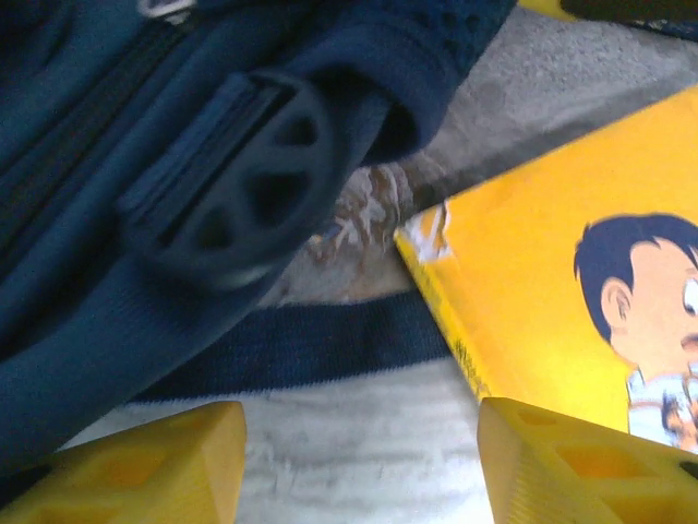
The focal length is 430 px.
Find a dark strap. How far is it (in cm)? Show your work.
Location: (296, 348)
Edge pixels: (282, 308), (292, 386)
Size in pixels = √((292 − 282)² + (386 − 308)²) = 79 px
Actual size ≈ 2.4 cm
Depth = focal length × actual size ÷ size in pixels = 430 × 2.4 ÷ 79 = 13.1 cm
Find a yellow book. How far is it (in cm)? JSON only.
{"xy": [568, 273], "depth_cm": 13.2}
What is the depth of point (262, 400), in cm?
12.7
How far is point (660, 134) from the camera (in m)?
0.148
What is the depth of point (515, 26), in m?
0.170
